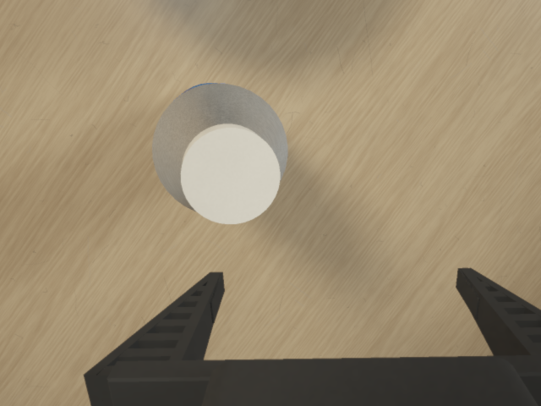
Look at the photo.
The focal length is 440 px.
Query: how far is it the surface at x=366, y=97 to the surface at x=237, y=337
[cm]
Result: 20.1 cm
Query: Please tell me the depth of the surface at x=366, y=97 as seen from the camera. [cm]
Result: 30.2 cm
Query: Estimate how far from the lens the bottle at x=222, y=154 is. [cm]
Result: 13.2 cm
Query: Quick one: depth of the surface at x=237, y=337 (cm)?
Result: 33.4 cm
